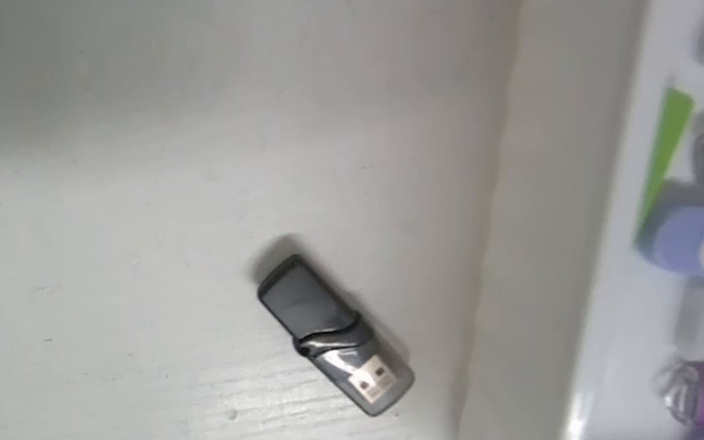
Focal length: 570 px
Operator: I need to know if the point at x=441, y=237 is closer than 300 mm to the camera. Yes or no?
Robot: Yes.
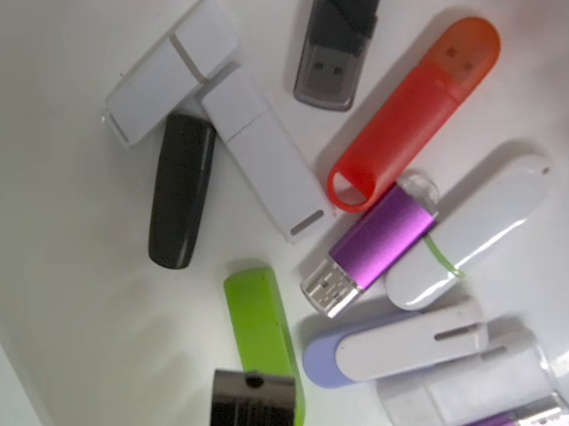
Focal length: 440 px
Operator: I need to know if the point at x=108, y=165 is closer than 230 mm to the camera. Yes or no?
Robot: Yes.
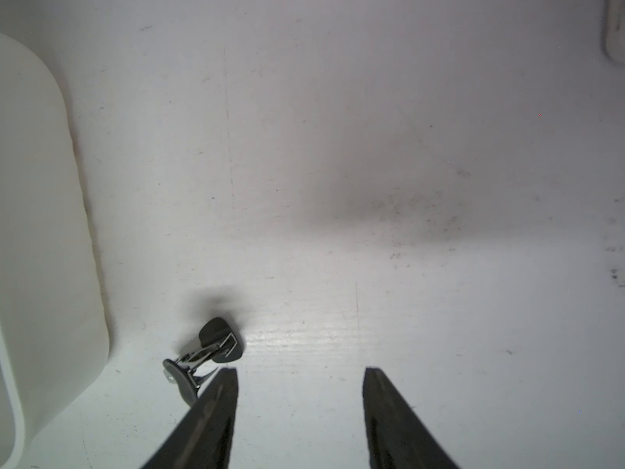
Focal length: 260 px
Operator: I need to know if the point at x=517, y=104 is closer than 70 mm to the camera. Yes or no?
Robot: No.
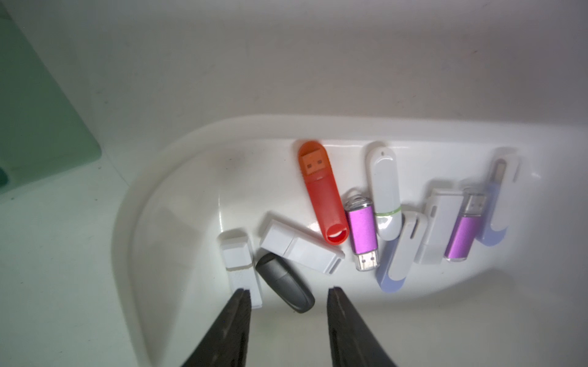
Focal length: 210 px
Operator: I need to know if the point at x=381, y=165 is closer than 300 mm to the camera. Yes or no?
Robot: Yes.
